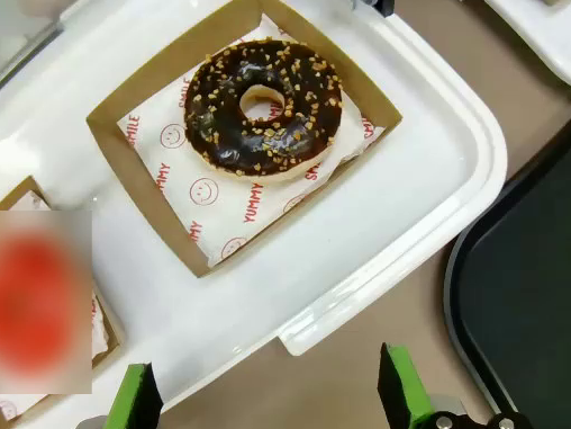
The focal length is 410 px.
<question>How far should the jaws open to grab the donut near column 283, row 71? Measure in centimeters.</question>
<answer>8.8 centimeters</answer>
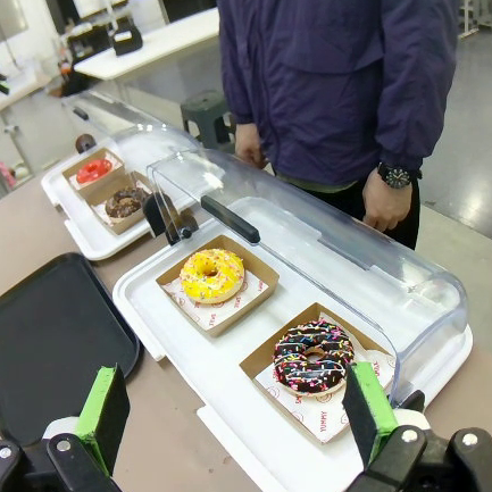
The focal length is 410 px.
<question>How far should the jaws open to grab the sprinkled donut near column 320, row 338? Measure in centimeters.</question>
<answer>9.3 centimeters</answer>
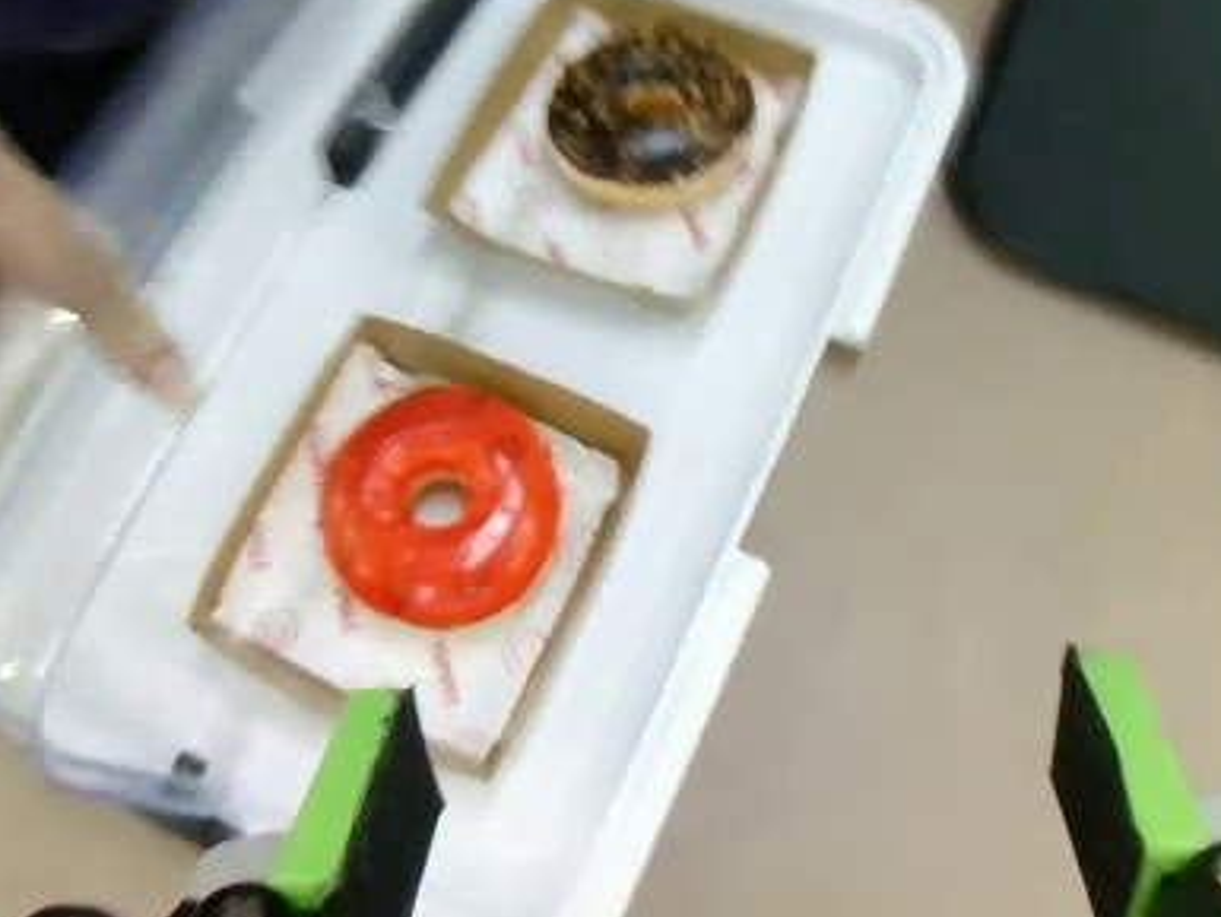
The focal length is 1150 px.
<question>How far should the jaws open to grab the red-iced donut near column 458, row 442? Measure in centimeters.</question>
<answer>9.0 centimeters</answer>
